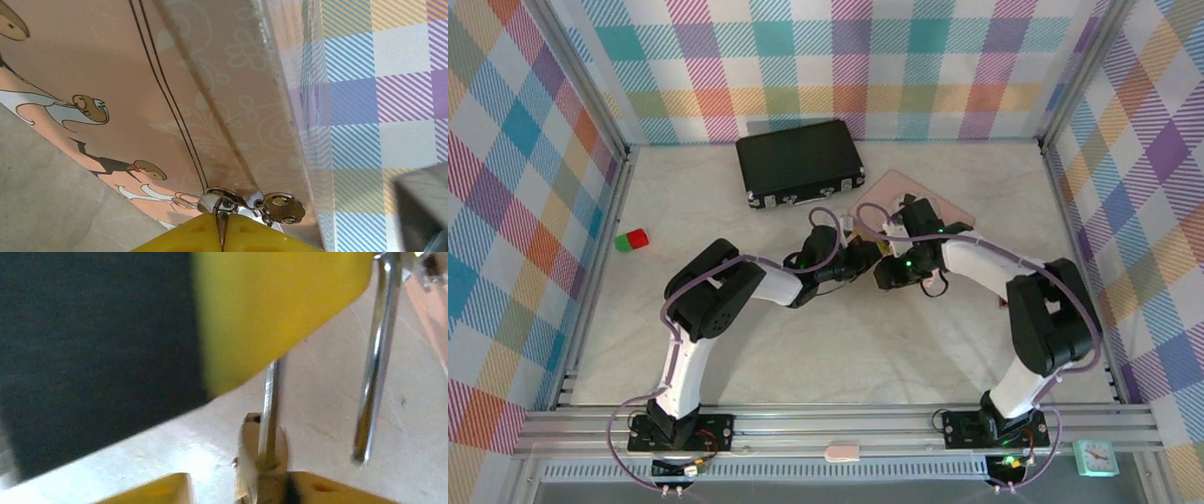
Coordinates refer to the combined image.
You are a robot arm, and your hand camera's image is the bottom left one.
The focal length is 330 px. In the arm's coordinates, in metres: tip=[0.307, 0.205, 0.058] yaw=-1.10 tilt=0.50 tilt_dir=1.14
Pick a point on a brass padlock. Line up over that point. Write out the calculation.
Brass padlock: at (260, 487)
Spot straight below the gripper: (239, 492)
Gap right in the picture ≈ 0.010 m
Gap up in the picture ≈ 0.009 m
Picture right, in the arm's axes = (cos(yaw), sin(yaw)) = (cos(-1.10), sin(-1.10)) = (0.454, -0.891)
Picture up, in the arm's axes = (-sin(yaw), cos(yaw)) = (0.891, 0.454)
Move = gap right · picture right + gap up · picture up = 0.010 · (0.454, -0.891) + 0.009 · (0.891, 0.454) = (0.013, -0.005) m
New position = tip + move = (0.307, 0.205) + (0.013, -0.005) = (0.320, 0.200) m
Length of the move = √(0.013² + (-0.005)²) = 0.014 m
Lined up before moving (within 0.02 m)? 0.014 < 0.02, so yes
